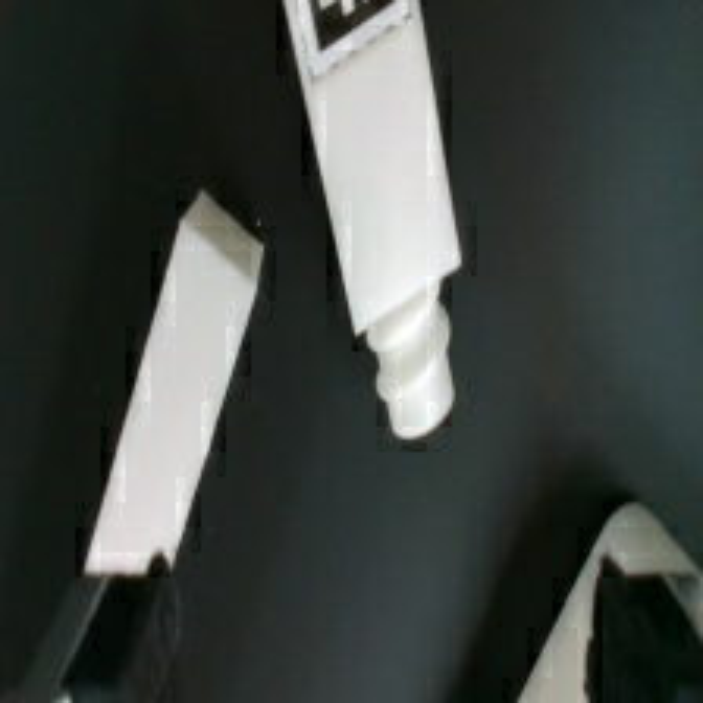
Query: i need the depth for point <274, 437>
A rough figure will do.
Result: 0.16 metres.
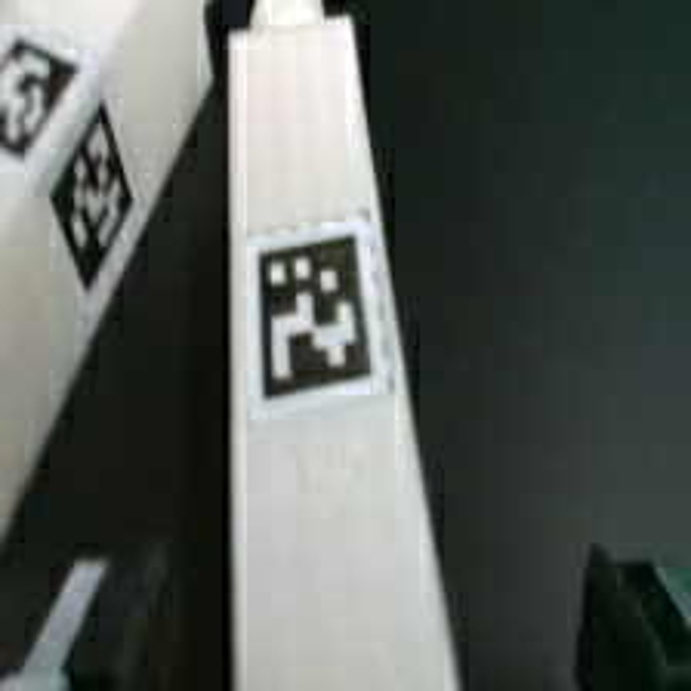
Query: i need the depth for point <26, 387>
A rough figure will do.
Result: 0.11 metres.
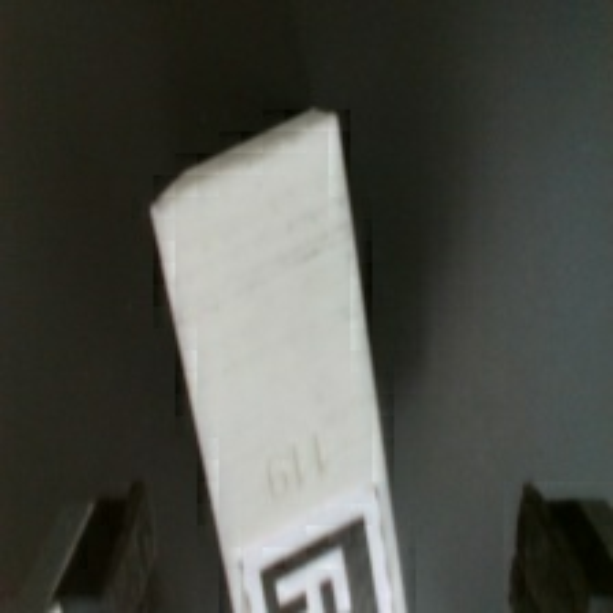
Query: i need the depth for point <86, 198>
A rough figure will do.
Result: 0.09 metres.
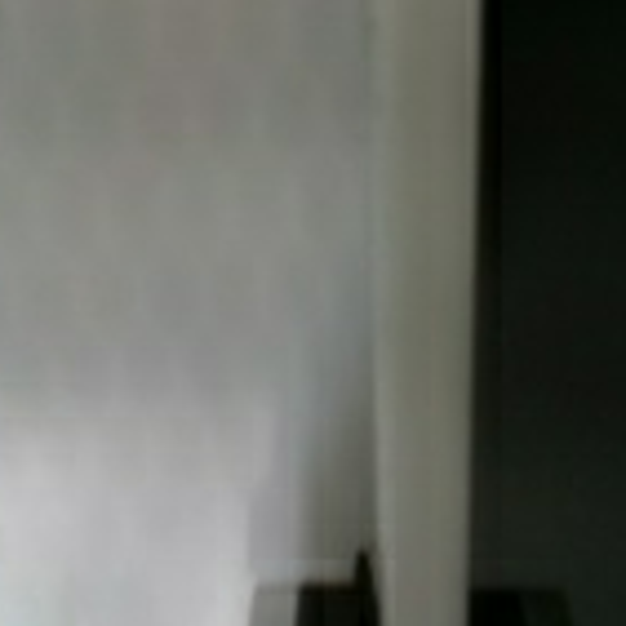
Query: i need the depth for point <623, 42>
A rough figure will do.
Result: 0.10 metres.
